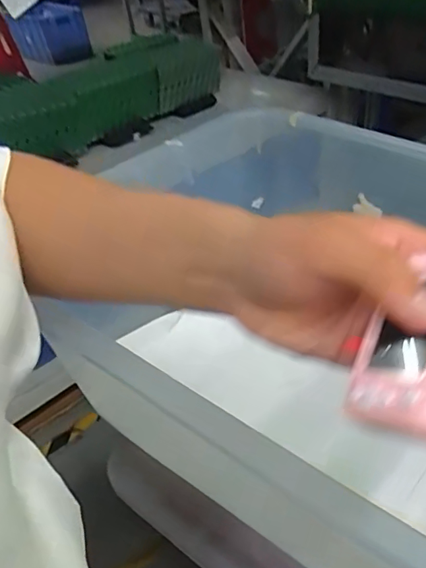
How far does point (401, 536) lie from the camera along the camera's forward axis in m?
0.206

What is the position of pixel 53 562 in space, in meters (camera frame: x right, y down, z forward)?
(-0.108, 0.188, 0.283)

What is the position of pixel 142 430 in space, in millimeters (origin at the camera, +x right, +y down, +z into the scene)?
(-86, 191, 561)

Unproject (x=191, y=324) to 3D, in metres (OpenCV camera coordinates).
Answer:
(-0.026, 0.075, 0.688)

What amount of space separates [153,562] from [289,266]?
38.76 inches

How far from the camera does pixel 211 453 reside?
0.503m

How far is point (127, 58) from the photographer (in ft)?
6.154

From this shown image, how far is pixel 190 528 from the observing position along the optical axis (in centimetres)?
59.5

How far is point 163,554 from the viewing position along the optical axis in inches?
37.13

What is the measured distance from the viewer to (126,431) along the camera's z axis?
57.8 cm

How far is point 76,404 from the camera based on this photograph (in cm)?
61.4

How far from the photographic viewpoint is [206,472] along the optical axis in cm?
50.7

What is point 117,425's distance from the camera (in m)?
0.587
